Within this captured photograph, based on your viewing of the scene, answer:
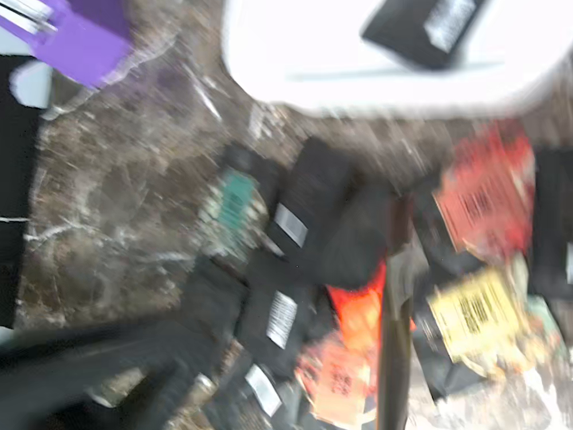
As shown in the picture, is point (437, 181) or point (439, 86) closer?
point (439, 86)

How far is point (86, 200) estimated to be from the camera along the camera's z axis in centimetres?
54.7

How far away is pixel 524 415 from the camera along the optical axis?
203 mm

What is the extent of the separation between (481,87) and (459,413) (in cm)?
18.7

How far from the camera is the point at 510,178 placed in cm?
22.2

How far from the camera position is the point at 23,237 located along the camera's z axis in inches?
26.02

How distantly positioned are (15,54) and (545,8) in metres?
0.694

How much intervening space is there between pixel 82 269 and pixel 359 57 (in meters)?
0.413

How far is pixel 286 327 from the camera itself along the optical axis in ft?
1.021

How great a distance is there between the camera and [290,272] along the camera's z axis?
0.317 metres

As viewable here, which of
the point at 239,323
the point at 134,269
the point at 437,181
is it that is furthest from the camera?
the point at 134,269

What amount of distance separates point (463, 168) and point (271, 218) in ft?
0.556

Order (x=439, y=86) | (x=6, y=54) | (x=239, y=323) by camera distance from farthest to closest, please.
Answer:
(x=6, y=54)
(x=239, y=323)
(x=439, y=86)

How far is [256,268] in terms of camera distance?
347mm

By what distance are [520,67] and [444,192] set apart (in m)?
0.094

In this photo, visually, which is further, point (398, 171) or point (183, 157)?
point (183, 157)

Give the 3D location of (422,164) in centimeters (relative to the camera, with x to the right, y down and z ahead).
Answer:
(9.9, -3.4, 26.6)

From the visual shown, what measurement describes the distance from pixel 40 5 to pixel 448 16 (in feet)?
1.438

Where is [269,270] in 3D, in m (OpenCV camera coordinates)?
(-0.011, 0.044, 0.336)

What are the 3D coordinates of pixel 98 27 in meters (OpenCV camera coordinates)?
(-0.202, -0.196, 0.500)

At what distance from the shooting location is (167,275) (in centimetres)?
43.1

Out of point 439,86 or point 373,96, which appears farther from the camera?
point 373,96

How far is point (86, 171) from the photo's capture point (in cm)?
55.6
